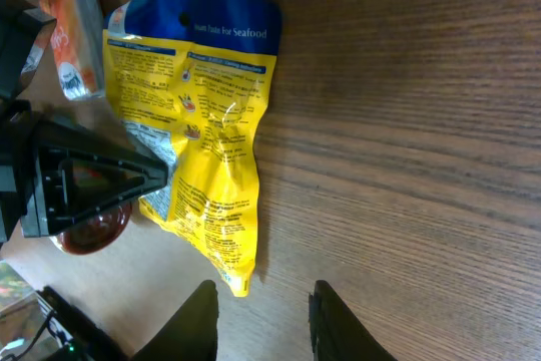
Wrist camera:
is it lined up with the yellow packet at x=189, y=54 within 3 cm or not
no
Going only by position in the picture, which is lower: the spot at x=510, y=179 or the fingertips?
the fingertips
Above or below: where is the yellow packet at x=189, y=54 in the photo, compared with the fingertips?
above
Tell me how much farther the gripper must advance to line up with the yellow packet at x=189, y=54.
approximately 11.6 cm
